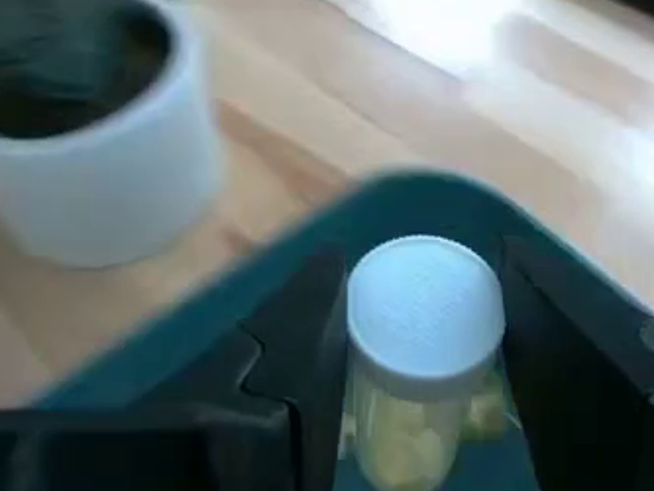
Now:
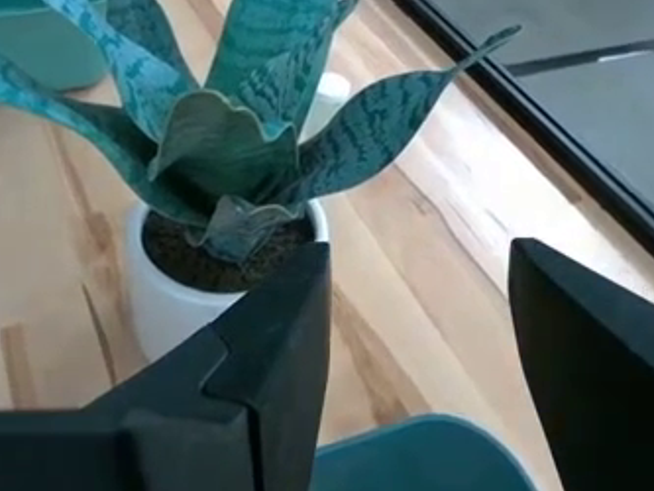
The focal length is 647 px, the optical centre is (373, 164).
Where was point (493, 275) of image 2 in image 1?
[418, 53]
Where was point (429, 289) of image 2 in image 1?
[349, 87]
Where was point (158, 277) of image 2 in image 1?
out of view
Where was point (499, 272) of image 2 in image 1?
[423, 47]
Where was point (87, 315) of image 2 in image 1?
out of view
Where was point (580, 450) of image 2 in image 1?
on the gripper
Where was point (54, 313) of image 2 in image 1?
out of view
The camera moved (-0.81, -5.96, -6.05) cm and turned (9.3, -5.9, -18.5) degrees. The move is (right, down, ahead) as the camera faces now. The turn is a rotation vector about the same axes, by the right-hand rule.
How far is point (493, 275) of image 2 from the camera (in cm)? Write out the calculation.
Match in image 1: (418, 53)
Lens distortion: small
Corrected for the turn = (418, 53) rotated by (-9.3, 5.9, 18.5) degrees = (500, 187)
Shift in y = 187 − 275 = -88 px
Pixels from centre = 187 − 164 = 23 px
Depth = (focal length × move down − pixels from centre × move ahead) ÷ shift = (647 × (-5.96) − 23 × (-6.05)) ÷ (-88) = (-3856.12 − (-139.15)) ÷ (-88) = -3716.97 ÷ (-88) = 42.2 cm
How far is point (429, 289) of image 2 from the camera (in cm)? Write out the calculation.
Match in image 1: (349, 87)
Lens distortion: small
Corrected for the turn = (349, 87) rotated by (-9.3, 5.9, 18.5) degrees = (423, 198)
Shift in y = 198 − 289 = -91 px
Pixels from centre = 198 − 164 = 34 px
Depth = (focal length × move down − pixels from centre × move ahead) ÷ shift = (647 × (-5.96) − 34 × (-6.05)) ÷ (-91) = (-3856.12 − (-205.7)) ÷ (-91) = -3650.42 ÷ (-91) = 40.1 cm
